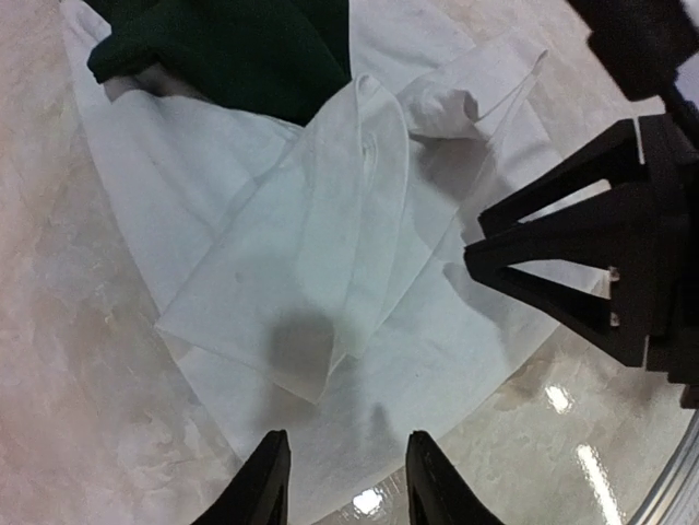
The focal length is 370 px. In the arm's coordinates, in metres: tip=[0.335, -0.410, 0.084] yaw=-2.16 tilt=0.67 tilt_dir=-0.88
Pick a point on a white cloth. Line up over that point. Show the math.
White cloth: at (292, 248)
Spot straight below the gripper: (313, 403)
Offset right in the picture ≈ -0.013 m
Offset up in the picture ≈ 0.067 m
Picture right, in the arm's axes = (cos(yaw), sin(yaw)) = (cos(-2.16), sin(-2.16)) = (-0.556, -0.831)
Picture up, in the arm's axes = (-sin(yaw), cos(yaw)) = (0.831, -0.556)
Move = offset right * picture right + offset up * picture up = -0.013 * (-0.556, -0.831) + 0.067 * (0.831, -0.556) = (0.063, -0.026) m
New position = tip + move = (0.335, -0.410) + (0.063, -0.026) = (0.398, -0.436) m
Distance to move = sqrt(0.063^2 + (-0.026)^2) = 0.068 m
Lined up to begin with (within 0.02 m)? 0.068 >= 0.02, so no
